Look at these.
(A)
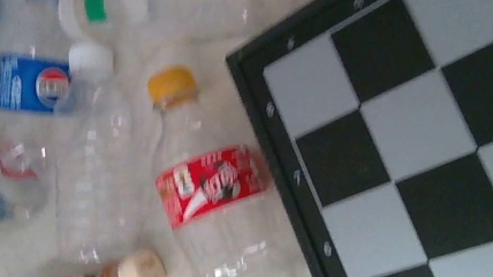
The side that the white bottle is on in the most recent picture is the left.
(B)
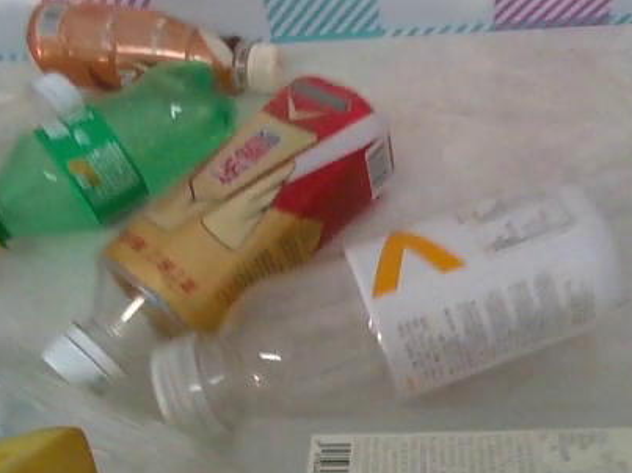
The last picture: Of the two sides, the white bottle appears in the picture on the right.
